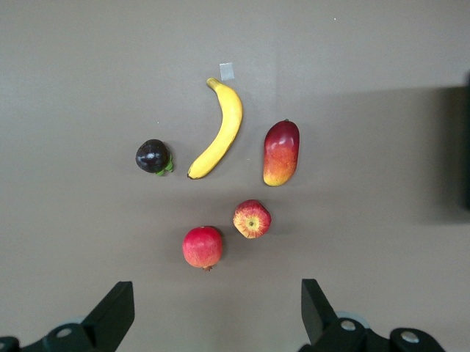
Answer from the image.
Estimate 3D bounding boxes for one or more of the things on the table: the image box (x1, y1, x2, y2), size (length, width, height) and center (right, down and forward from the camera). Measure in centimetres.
- red pomegranate: [182, 226, 223, 271]; [7.4, 7.1, 6.5]; [-5.9, 13.0, 55.2] cm

